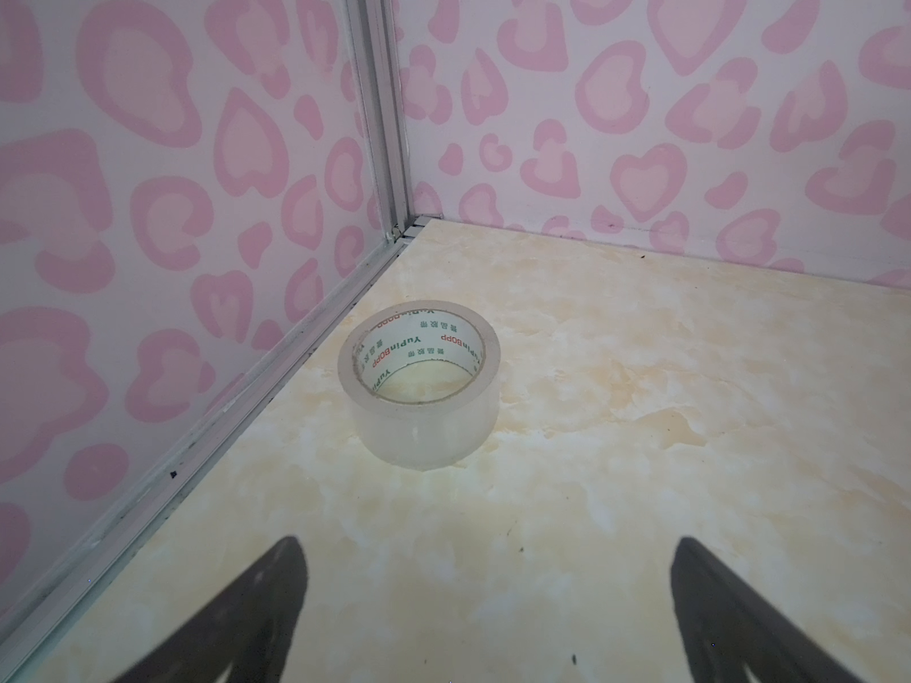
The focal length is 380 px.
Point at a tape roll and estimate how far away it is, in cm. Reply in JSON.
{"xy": [424, 435], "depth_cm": 20.9}
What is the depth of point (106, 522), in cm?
24.7
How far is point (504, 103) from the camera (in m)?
0.404
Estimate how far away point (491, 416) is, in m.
0.236
